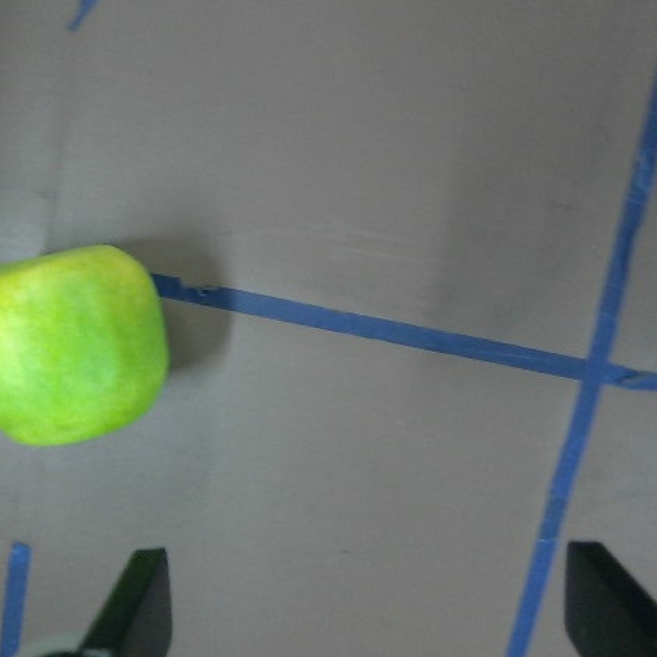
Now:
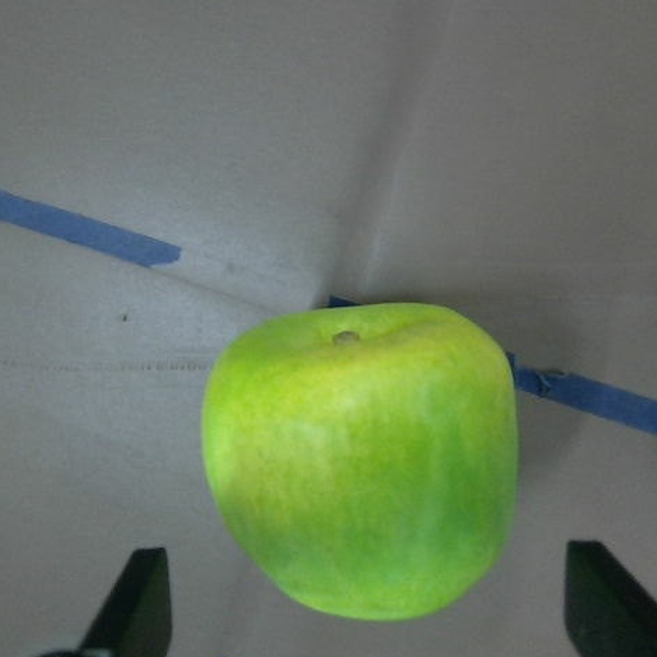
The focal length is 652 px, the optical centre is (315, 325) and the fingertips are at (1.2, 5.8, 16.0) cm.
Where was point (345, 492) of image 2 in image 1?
[19, 350]
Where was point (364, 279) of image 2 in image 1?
[65, 237]
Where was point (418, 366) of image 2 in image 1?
[58, 269]
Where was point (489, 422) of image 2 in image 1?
[113, 301]
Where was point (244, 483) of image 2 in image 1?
out of view
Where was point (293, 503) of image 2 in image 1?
out of view
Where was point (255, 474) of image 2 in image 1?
out of view
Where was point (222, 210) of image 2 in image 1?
out of view
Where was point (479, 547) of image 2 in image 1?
[121, 379]
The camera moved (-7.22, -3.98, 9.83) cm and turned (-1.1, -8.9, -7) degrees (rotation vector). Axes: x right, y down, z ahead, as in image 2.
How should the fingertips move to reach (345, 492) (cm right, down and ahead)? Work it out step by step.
Same point in image 1: (19, 350)
Lens distortion: small
With the camera's turn undone = (19, 350) rotated by (1.1, 8.9, 7) degrees = (134, 308)
Shift in x = 134 - 345 = -211 px
Pixels from centre = 134 - 315 = -181 px
Depth = (focal length * move right - pixels from centre * move ahead) / shift = (652 * (-7.22) - (-181) * 9.83) / (-211) = (-4707.44 - (-1779.23)) / (-211) = -2928.21 / (-211) = 13.9 cm
Right of the camera = (x - centre x) * depth / focal length = (345 - 315) * 13.9 / 652 = 0.6 cm
Down from the camera = (y - centre y) * depth / focal length = (492 - 325) * 13.9 / 652 = 3.6 cm
Offset = (right, down, depth) - fingertips = (0.6, 3.6, 13.9) - (1.2, 5.8, 16.0) = (-0.6, -2.2, -2.1) cm
Would closing now pinch that exact spot? no
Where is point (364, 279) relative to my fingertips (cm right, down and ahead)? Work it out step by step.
Same point in image 1: (65, 237)
Lens distortion: small
With the camera's turn undone = (65, 237) rotated by (1.1, 8.9, 7) degrees = (187, 206)
Shift in x = 187 - 364 = -177 px
Pixels from centre = 187 - 315 = -128 px
Depth = (focal length * move right - pixels from centre * move ahead) / shift = (652 * (-7.22) - (-128) * 9.83) / (-177) = (-4707.44 - (-1258.24)) / (-177) = -3449.2 / (-177) = 19.5 cm
Right of the camera = (x - centre x) * depth / focal length = (364 - 315) * 19.5 / 652 = 1.5 cm
Down from the camera = (y - centre y) * depth / focal length = (279 - 325) * 19.5 / 652 = -1.4 cm
Offset = (right, down, depth) - fingertips = (1.5, -1.4, 19.5) - (1.2, 5.8, 16.0) = (0.3, -7.2, 3.5) cm
Would closing now pinch that exact spot? no
